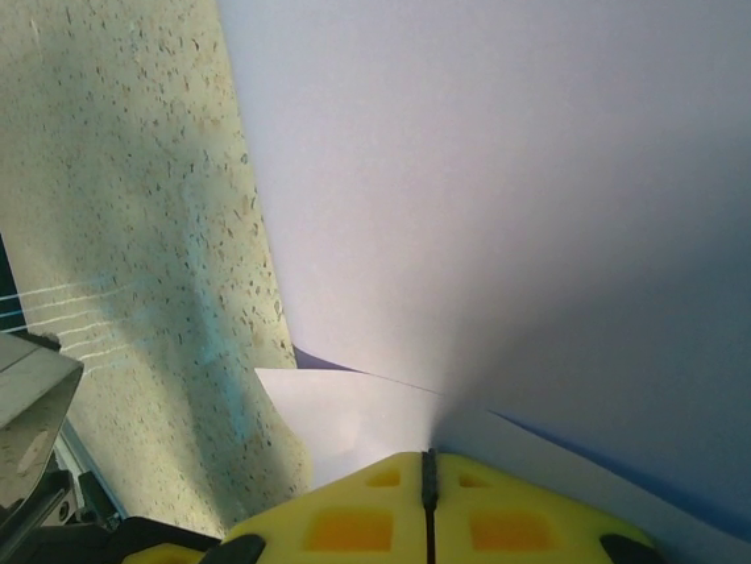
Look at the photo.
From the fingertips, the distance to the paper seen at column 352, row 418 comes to 0.03 m.
